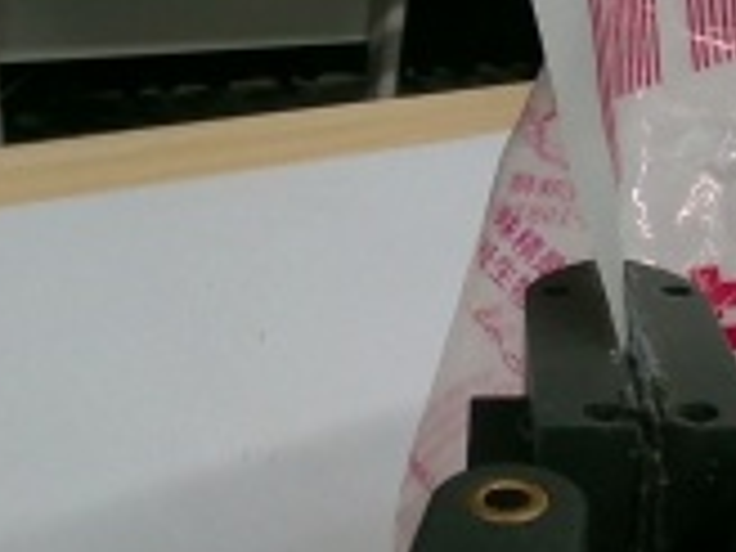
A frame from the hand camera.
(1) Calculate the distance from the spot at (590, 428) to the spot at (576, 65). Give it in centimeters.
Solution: 3.4
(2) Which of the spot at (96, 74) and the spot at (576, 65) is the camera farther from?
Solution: spot at (96, 74)
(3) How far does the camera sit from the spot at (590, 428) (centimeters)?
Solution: 7.9
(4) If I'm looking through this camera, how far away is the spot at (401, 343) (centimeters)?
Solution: 33.5
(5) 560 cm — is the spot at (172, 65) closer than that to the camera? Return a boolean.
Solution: True
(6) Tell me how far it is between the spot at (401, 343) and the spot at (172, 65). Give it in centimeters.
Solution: 209.5
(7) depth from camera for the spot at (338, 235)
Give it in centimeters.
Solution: 39.5
